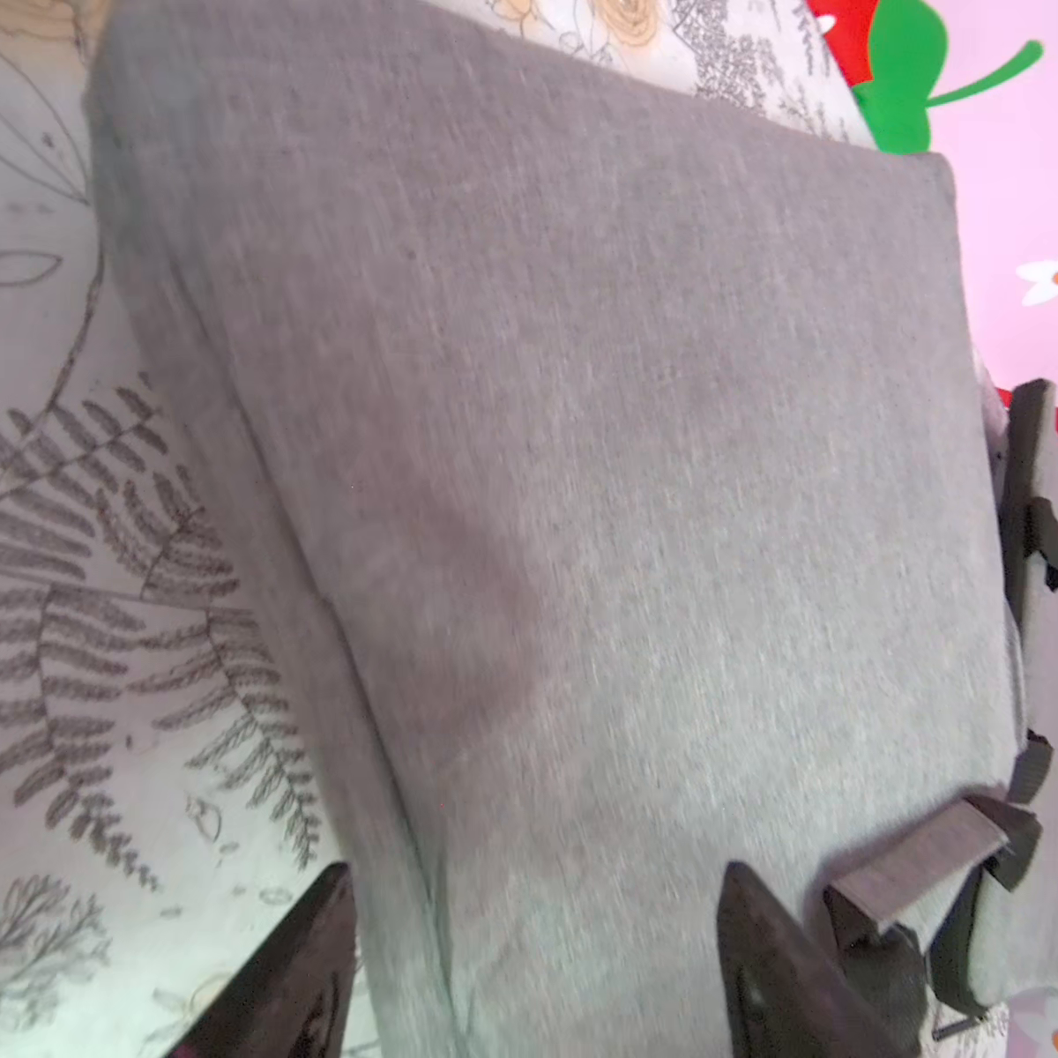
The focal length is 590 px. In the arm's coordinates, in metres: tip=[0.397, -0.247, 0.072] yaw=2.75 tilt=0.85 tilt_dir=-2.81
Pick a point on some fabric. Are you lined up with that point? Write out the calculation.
Fabric: pixel (532, 310)
Where the gripper would land, going straight down: (383, 788)
Error right in the picture ≈ 0.017 m
Error up in the picture ≈ 0.101 m
Picture right, in the arm's axes = (cos(yaw), sin(yaw)) = (cos(2.75), sin(2.75)) = (-0.924, 0.382)
Picture up, in the arm's axes = (-sin(yaw), cos(yaw)) = (-0.382, -0.924)
Move = error right × picture right + error up × picture up = 0.017 × (-0.924, 0.382) + 0.101 × (-0.382, -0.924) = (-0.054, -0.087) m
Goal = tip + move = (0.397, -0.247) + (-0.054, -0.087) = (0.343, -0.334) m
Distance to move = √((-0.054)² + (-0.087)²) = 0.102 m
Lined up (within 0.02 m)? 0.102 ≥ 0.02, so no
